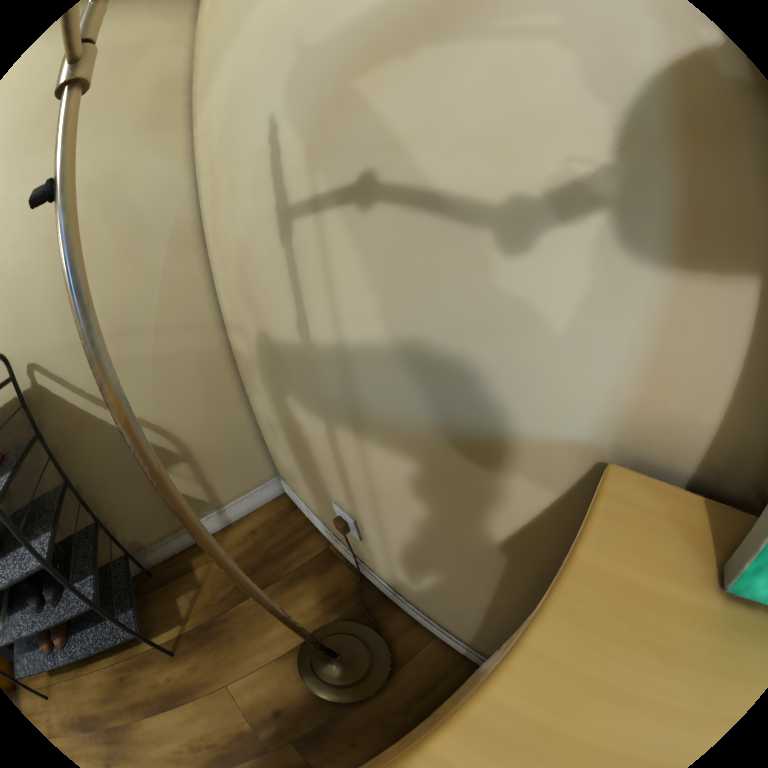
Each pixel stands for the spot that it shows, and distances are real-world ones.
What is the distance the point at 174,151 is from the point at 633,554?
1.157 metres

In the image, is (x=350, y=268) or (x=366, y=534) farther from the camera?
(x=366, y=534)

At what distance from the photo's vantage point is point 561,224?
4.92 inches

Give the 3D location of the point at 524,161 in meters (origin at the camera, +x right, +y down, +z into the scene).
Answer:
(0.080, -0.126, 0.121)

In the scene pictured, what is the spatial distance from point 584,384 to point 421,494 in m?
0.249

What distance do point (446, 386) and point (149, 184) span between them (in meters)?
0.974

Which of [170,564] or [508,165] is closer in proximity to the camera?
[508,165]

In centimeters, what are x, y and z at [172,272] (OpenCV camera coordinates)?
(-62.2, -32.8, 66.8)

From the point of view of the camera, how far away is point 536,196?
12.7 cm

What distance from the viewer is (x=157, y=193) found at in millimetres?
549

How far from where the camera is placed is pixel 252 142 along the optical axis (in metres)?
0.315

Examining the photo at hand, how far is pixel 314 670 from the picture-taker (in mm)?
472

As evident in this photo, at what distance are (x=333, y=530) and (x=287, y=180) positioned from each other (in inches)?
34.76

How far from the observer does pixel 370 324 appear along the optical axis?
0.288m

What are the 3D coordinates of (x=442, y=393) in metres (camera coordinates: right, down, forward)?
(0.051, 0.008, 0.252)

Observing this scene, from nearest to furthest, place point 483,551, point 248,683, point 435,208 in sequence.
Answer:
point 435,208 → point 483,551 → point 248,683

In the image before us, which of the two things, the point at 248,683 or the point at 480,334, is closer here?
the point at 480,334

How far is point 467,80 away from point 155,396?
1.001 m

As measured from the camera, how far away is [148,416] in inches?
28.12

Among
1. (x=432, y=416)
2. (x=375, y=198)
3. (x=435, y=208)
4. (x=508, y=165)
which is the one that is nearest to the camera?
(x=508, y=165)

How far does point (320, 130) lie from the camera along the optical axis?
0.711 feet

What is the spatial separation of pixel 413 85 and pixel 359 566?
3.228 feet

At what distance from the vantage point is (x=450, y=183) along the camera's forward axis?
0.531 feet
